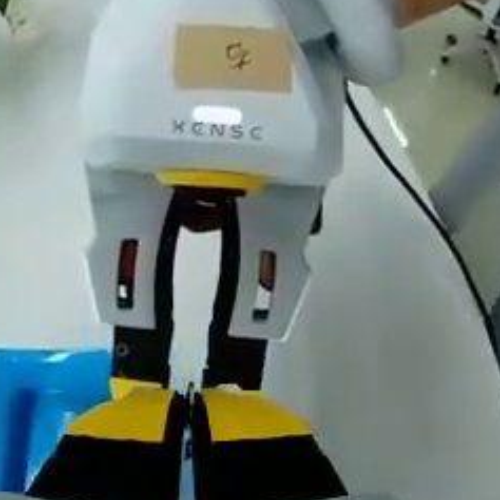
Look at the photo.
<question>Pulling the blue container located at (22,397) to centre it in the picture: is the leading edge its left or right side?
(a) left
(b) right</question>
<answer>b</answer>
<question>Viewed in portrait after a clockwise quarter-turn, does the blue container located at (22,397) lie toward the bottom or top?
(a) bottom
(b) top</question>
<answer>b</answer>
